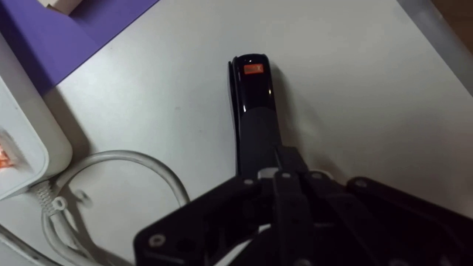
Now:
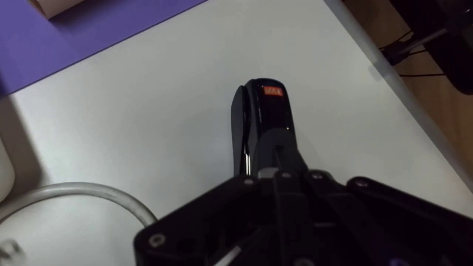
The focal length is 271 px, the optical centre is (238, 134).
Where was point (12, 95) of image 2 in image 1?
[57, 86]
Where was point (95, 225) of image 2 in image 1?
[133, 180]
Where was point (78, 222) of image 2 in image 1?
[121, 178]
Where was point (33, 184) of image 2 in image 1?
[86, 152]
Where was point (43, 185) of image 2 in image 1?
[91, 153]
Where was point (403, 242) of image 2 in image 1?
on the gripper
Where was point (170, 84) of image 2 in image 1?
[177, 60]
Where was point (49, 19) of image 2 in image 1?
[69, 15]
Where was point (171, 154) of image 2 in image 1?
[184, 123]
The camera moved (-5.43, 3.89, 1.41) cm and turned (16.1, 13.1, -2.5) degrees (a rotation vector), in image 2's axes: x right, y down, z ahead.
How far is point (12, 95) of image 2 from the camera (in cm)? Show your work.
Same point in image 1: (57, 86)
Lens distortion: small
Corrected for the turn = (57, 86) rotated by (-16.1, -13.1, 2.5) degrees = (-45, 150)
Disparity in x = -45 - 12 = -57 px
Pixels from centre = -45 - 238 = -283 px
Depth = (focal length * move right - pixels from centre * move ahead) / disparity = (271 * (-5.43) - (-283) * 1.41) / (-57) = (-1471.53 - (-399.03)) / (-57) = -1072.5 / (-57) = 18.8 cm
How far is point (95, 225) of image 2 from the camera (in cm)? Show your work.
Same point in image 1: (133, 180)
Lens distortion: small
Corrected for the turn = (133, 180) rotated by (-16.1, -13.1, 2.5) degrees = (33, 270)
Disparity in x = 33 - 95 = -62 px
Pixels from centre = 33 - 238 = -205 px
Depth = (focal length * move right - pixels from centre * move ahead) / disparity = (271 * (-5.43) - (-205) * 1.41) / (-62) = (-1471.53 - (-289.05)) / (-62) = -1182.48 / (-62) = 19.1 cm
